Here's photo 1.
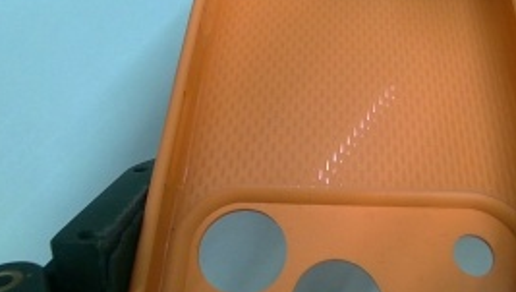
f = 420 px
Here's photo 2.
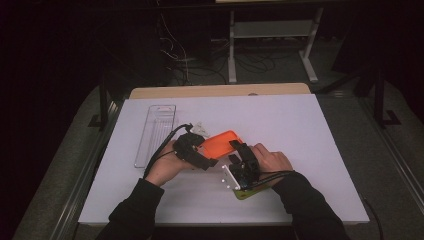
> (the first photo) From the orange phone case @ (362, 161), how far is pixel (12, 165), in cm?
16.8
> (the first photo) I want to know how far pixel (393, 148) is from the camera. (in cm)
8.1
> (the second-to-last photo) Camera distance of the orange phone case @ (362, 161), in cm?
8.0
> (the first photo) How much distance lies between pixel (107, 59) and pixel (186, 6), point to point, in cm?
4.6
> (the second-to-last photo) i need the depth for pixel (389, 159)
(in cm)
7.9
